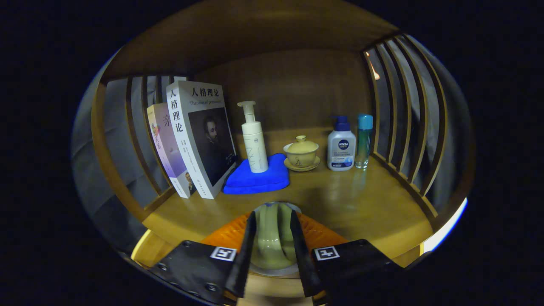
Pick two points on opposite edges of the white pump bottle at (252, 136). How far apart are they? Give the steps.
Actual size ≈ 4.3 cm
Edge pixels: (243, 138), (263, 135)
Apparent size = √((263 − 243)² + (138 − 135)²) = 20 px
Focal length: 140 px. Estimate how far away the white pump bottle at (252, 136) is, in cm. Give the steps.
Distance = focal length × actual size / apparent size = 140 × 4.3 / 20 = 30.1 cm
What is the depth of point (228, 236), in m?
0.085
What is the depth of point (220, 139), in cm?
30.2
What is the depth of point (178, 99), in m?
0.169
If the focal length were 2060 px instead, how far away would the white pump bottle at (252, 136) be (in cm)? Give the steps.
Distance = focal length × actual size / apparent size = 2060 × 4.3 / 20 = 442.9 cm
